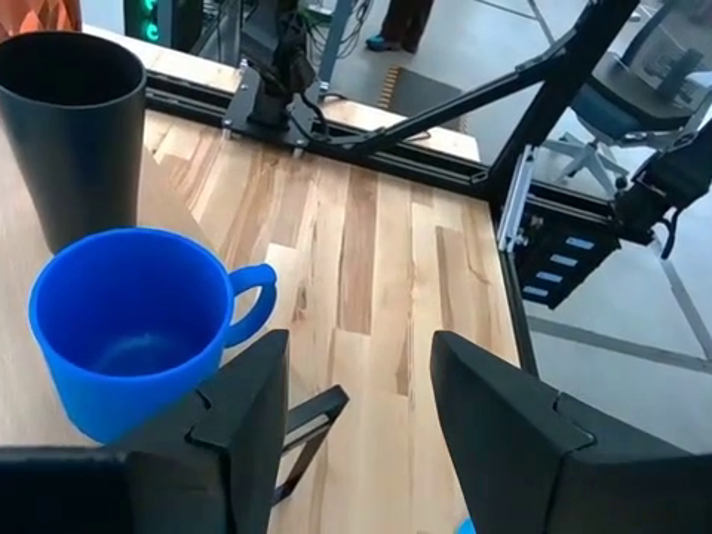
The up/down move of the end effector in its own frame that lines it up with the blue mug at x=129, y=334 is 2.9in down.
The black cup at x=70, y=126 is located 8.2in from the end effector's fingertips.
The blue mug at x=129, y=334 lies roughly 8.3in from the fingertips.
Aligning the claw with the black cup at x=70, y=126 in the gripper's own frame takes 5.4in left and 1.6in up.
